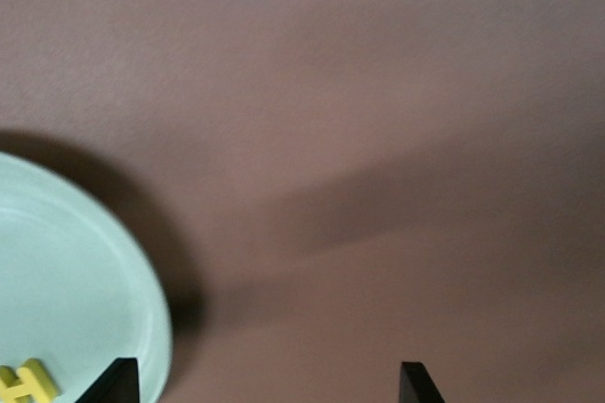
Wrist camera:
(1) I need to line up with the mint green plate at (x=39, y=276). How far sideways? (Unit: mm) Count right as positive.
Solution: -138
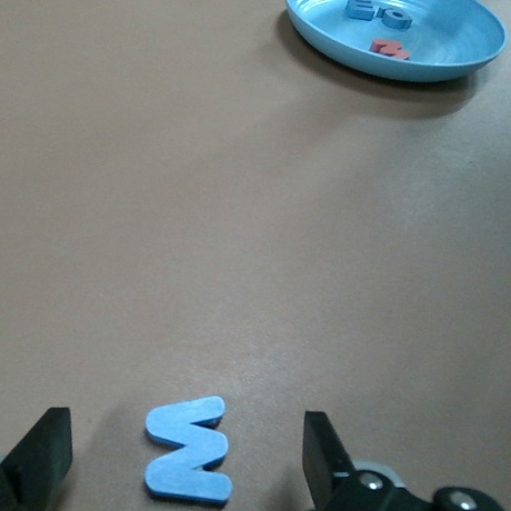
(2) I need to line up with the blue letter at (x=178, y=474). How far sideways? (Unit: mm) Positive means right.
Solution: -3
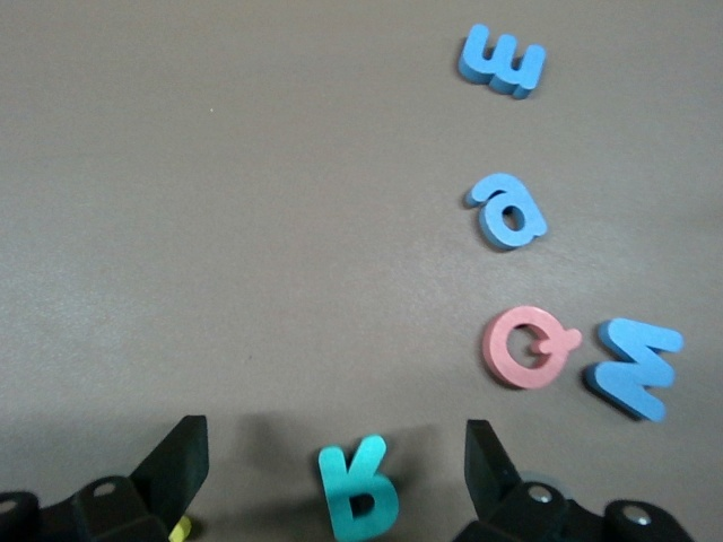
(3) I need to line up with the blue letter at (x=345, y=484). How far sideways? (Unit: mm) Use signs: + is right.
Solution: +3
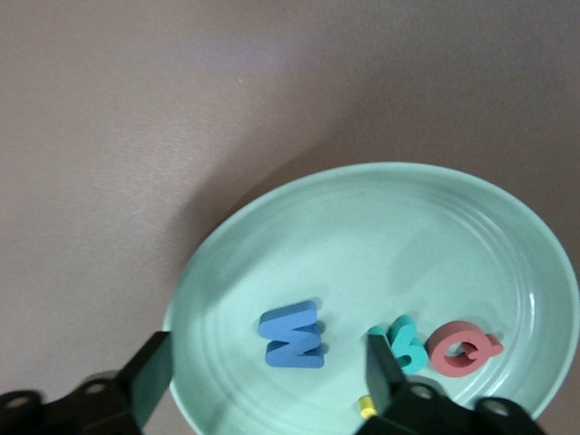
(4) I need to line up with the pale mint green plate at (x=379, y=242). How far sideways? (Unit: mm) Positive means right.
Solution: +53
